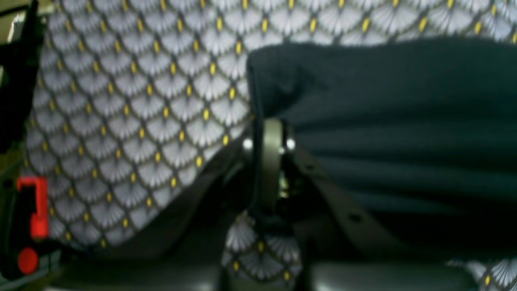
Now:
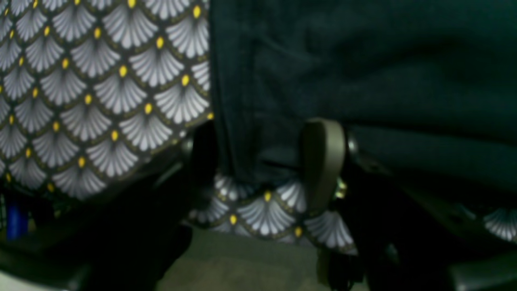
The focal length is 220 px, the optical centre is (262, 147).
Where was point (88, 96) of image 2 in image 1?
[133, 175]
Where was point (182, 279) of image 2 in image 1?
out of view
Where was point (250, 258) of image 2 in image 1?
out of view
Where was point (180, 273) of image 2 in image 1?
out of view
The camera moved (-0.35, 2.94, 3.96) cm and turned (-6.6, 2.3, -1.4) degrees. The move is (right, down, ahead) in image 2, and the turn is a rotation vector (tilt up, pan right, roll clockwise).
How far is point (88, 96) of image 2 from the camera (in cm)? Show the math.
In image 1: (133, 175)
Lens distortion: small
Without the rotation = (133, 175) rotated by (6.6, -2.3, 1.4) degrees = (121, 147)
Parallax in y = 147 - 96 = 51 px
Pixels from centre = 147 - 147 = 0 px
Depth = (focal length * move down - pixels from centre * move ahead) / parallax = (220 * 2.94 - 0 * 3.96) / 51 = (646.8 - 0) / 51 = 646.8 / 51 = 12.7 cm
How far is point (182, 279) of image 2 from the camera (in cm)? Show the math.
In image 1: out of view, so can't triangulate
Depth ~ 95.7 cm
